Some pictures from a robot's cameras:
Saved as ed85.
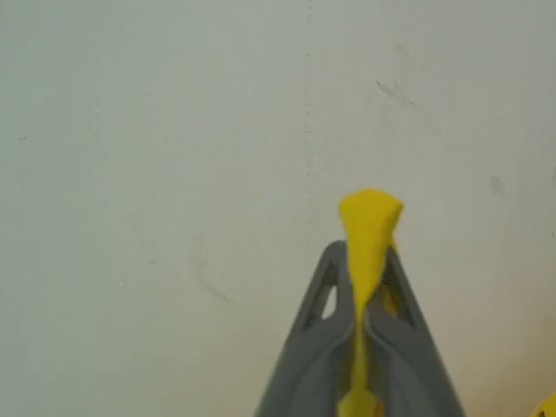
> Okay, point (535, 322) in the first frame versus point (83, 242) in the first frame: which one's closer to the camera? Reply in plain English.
Of point (535, 322) in the first frame and point (83, 242) in the first frame, the lower depth value goes to point (83, 242) in the first frame.
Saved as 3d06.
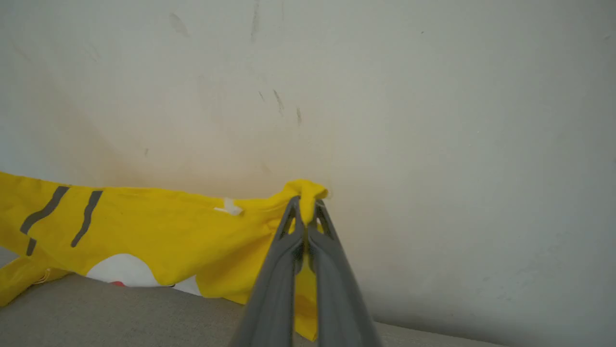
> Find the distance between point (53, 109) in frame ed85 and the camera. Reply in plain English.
The range from the camera to point (53, 109) in frame ed85 is 220 millimetres.
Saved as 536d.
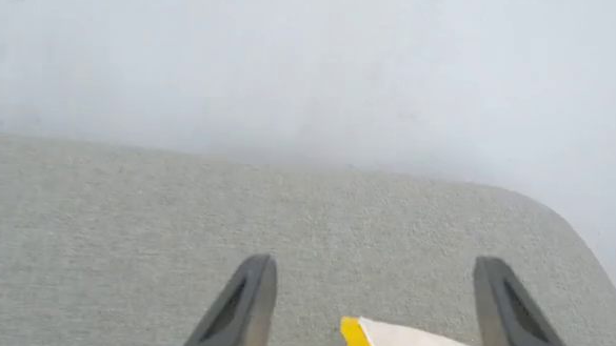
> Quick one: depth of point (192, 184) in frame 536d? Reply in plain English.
The camera depth at point (192, 184) in frame 536d is 345 millimetres.
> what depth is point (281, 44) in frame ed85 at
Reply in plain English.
The photo places point (281, 44) in frame ed85 at a depth of 243 millimetres.
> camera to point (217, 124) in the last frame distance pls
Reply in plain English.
Measured from the camera, point (217, 124) in the last frame is 484 millimetres away.
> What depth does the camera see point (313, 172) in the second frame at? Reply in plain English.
In camera coordinates, point (313, 172) in the second frame has a depth of 232 millimetres.
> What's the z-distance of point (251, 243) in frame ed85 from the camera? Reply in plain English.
Point (251, 243) in frame ed85 appears at a camera distance of 255 millimetres.
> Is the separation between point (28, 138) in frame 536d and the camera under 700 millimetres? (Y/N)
Y
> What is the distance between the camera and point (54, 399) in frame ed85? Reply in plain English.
Measured from the camera, point (54, 399) in frame ed85 is 240 millimetres away.
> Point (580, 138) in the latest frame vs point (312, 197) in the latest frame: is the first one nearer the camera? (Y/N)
N
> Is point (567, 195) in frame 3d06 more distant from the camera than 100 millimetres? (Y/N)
Y
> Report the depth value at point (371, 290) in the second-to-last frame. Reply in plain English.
The camera sees point (371, 290) in the second-to-last frame at a depth of 332 millimetres.
